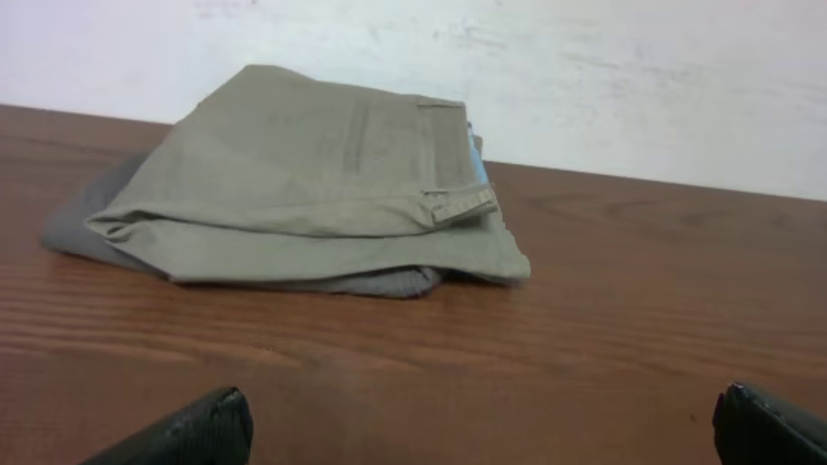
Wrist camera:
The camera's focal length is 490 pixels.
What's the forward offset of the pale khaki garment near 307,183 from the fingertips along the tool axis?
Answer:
287 mm
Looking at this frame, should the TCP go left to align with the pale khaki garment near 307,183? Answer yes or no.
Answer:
yes
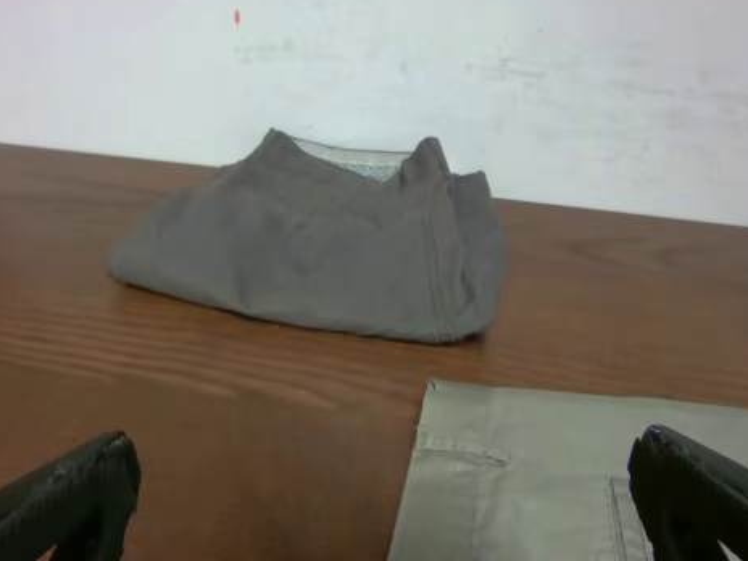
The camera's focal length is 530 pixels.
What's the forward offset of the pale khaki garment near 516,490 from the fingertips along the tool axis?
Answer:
132 mm
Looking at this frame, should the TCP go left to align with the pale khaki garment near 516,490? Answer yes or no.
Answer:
no
